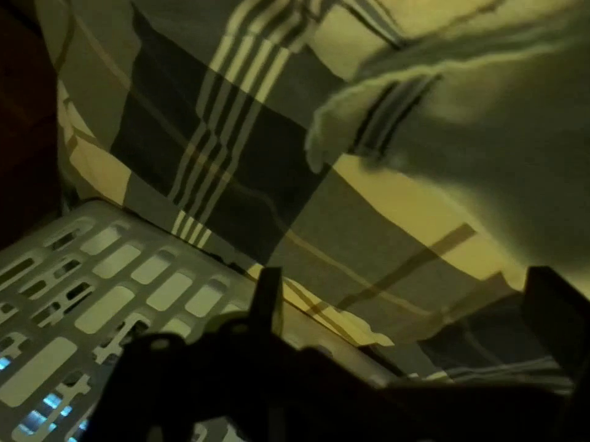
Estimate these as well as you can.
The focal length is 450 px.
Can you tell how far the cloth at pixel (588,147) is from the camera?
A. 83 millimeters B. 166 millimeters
B.
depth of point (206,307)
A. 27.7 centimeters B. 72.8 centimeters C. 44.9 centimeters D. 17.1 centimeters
C.
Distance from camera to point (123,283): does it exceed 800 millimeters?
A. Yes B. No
B.
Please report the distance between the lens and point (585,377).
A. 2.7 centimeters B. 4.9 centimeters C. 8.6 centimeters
C.
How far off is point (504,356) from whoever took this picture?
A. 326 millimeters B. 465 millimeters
A.
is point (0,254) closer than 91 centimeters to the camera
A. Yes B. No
A.
